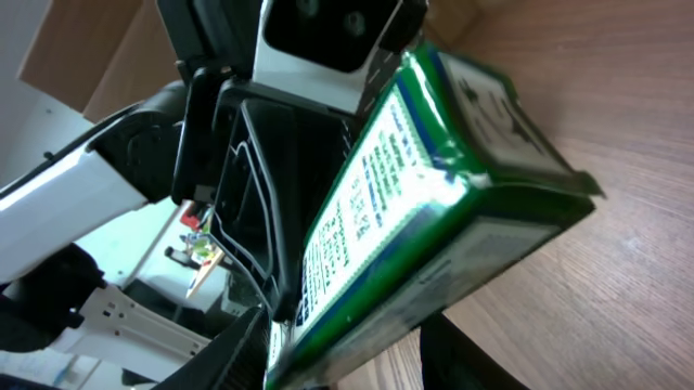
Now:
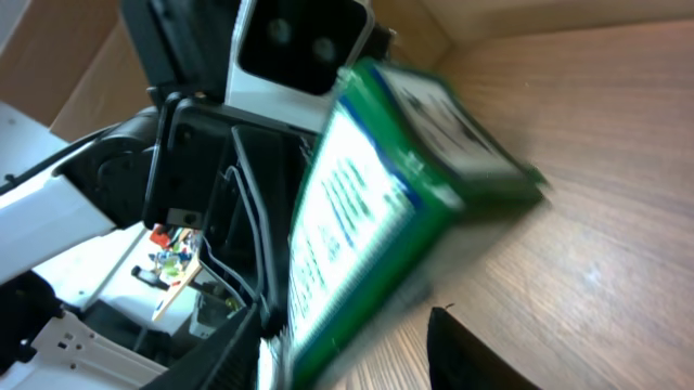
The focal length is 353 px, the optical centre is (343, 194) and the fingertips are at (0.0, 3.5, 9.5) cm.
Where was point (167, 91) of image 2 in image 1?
[195, 66]
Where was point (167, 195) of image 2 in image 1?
[194, 171]
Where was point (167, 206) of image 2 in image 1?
[194, 182]
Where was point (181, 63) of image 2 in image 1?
[209, 36]
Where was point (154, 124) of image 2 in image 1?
[181, 99]
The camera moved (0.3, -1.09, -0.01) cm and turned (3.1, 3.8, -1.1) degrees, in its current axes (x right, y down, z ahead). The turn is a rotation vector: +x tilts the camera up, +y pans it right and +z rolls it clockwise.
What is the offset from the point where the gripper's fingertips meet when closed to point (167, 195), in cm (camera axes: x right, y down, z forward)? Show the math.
Match in image 1: (194, 171)
Lens distortion: small
Without the rotation = (194, 171) rotated by (-3.1, -3.8, 1.1) degrees = (166, 187)
Disparity in y = 187 - 195 = -8 px, too small to triangulate
Depth by eye ≈ 16.0 cm
Right of the camera = (x - centre x) × depth / focal length = (167 - 343) × 16.0 / 353 = -8.0 cm
Down from the camera = (y - centre y) × depth / focal length = (195 - 194) × 16.0 / 353 = 0.0 cm
From the fingertips = (right, down, depth) - fingertips = (-8.0, 0.0, 16.0) - (0.0, 3.5, 9.5) = (-8.0, -3.5, 6.5) cm
Between the fingers? no
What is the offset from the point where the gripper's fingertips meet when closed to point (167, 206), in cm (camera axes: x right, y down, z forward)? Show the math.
Match in image 1: (194, 182)
Lens distortion: small
Without the rotation = (194, 182) rotated by (-3.1, -3.8, 1.1) degrees = (166, 198)
Disparity in y = 198 - 206 = -8 px, too small to triangulate
Depth by eye ≈ 16.3 cm
Right of the camera = (x - centre x) × depth / focal length = (167 - 343) × 16.3 / 353 = -8.1 cm
Down from the camera = (y - centre y) × depth / focal length = (206 - 194) × 16.3 / 353 = 0.6 cm
From the fingertips = (right, down, depth) - fingertips = (-8.1, 0.6, 16.3) - (0.0, 3.5, 9.5) = (-8.1, -2.9, 6.8) cm
Between the fingers? no
